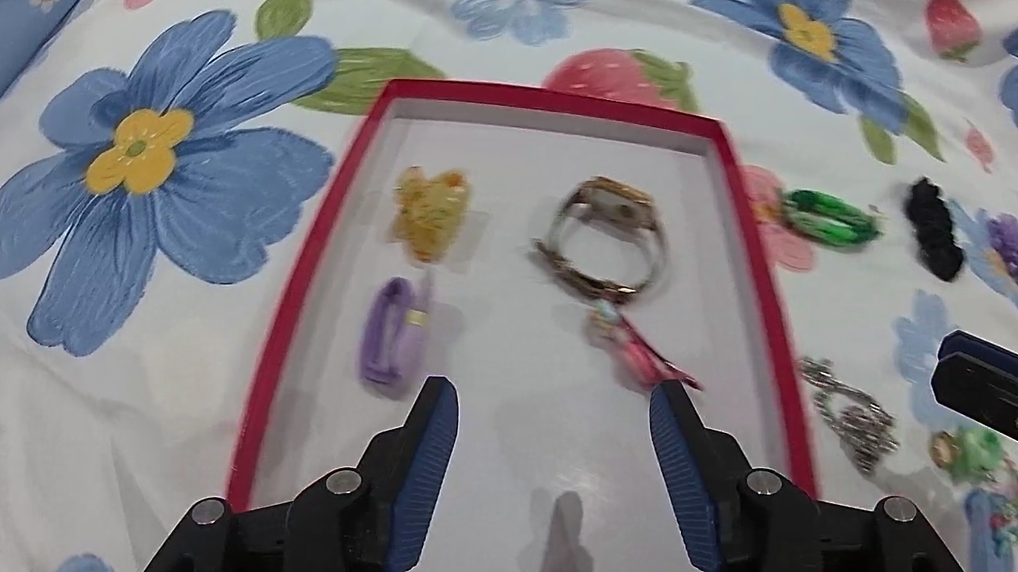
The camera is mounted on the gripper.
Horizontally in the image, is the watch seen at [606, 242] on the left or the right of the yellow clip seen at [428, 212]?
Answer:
right
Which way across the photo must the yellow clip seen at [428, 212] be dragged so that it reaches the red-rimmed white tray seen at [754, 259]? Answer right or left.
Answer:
right
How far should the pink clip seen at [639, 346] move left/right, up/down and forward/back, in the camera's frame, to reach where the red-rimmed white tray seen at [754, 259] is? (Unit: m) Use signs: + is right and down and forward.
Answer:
[+0.066, -0.038, +0.032]
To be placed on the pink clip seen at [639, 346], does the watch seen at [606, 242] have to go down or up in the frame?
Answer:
down
